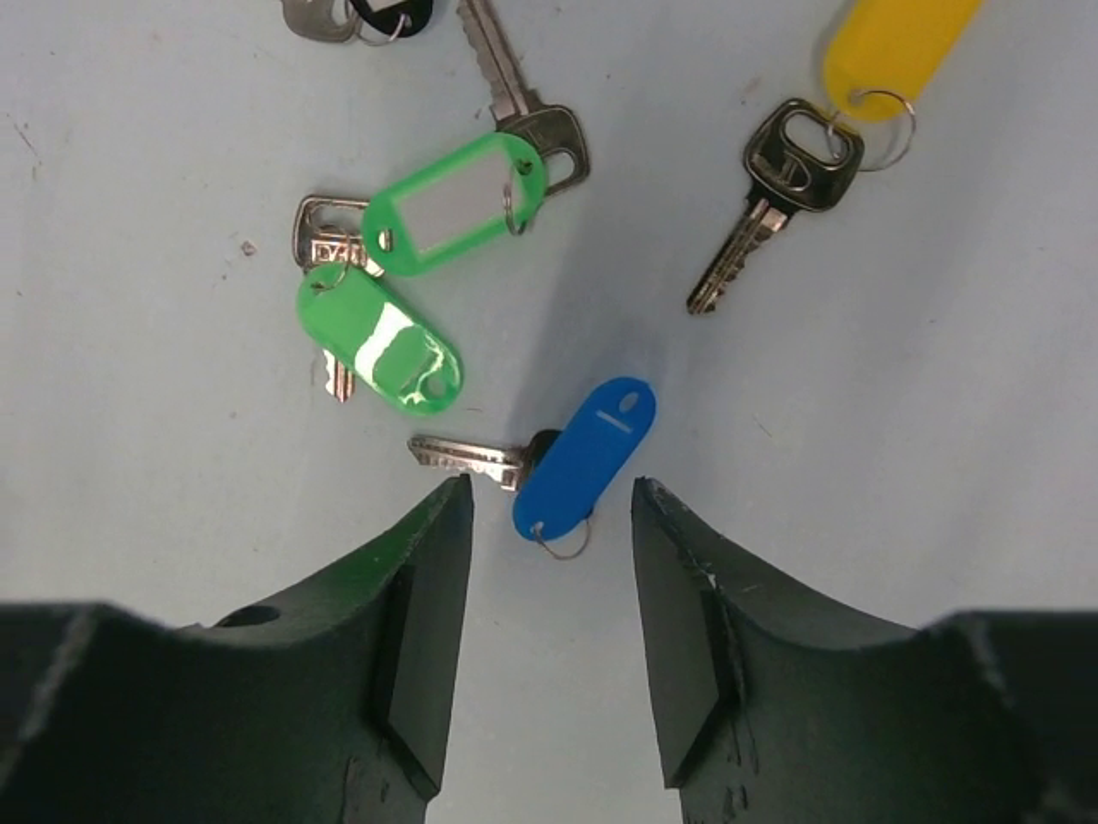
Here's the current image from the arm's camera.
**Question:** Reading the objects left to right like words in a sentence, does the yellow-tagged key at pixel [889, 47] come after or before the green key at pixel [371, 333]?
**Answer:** after

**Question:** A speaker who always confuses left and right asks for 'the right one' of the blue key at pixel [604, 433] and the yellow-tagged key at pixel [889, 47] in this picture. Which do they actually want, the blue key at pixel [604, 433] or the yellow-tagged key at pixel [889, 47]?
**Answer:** the blue key

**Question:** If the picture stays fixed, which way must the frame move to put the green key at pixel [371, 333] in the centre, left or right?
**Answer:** left

